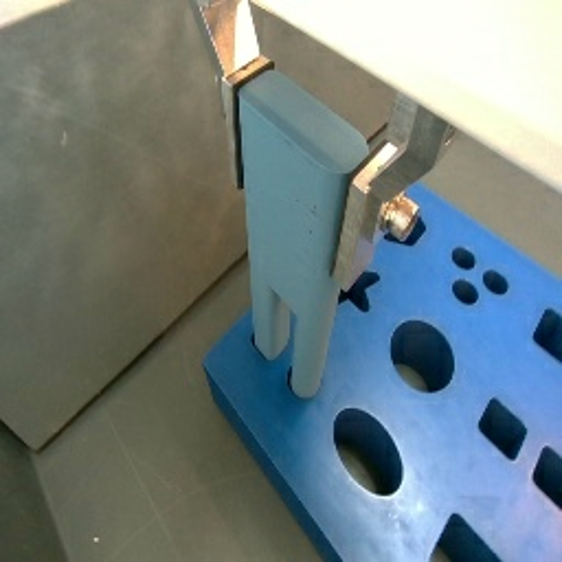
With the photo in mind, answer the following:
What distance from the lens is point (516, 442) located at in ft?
0.713

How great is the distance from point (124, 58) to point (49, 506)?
0.882 feet

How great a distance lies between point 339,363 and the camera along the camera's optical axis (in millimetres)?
240

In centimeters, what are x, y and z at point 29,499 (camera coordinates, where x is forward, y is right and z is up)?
(23.8, -17.1, -11.3)

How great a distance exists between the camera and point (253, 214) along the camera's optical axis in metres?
0.166

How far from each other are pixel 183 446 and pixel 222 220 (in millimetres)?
157

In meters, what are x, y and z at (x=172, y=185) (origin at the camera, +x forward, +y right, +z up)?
(0.306, -0.091, 0.066)

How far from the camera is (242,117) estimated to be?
13.8 centimetres

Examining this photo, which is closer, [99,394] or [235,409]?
[235,409]

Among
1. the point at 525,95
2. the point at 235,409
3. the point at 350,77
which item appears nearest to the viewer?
the point at 525,95

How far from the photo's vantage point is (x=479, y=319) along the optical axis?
25.2 centimetres

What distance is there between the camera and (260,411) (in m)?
0.225

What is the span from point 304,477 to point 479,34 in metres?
0.187

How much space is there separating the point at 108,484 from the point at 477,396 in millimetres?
266

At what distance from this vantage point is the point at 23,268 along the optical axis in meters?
0.251

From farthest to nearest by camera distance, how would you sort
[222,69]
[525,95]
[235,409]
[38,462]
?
[38,462] > [235,409] > [222,69] > [525,95]

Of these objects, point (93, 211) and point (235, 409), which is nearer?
point (235, 409)

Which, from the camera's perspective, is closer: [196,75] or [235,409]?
[235,409]

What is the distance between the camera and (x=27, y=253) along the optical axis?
252mm

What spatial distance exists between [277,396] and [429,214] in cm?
18.6

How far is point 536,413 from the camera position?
21.8cm

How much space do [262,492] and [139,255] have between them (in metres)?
0.175

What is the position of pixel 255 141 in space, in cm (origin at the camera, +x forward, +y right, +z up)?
(13.8, -0.7, 4.3)
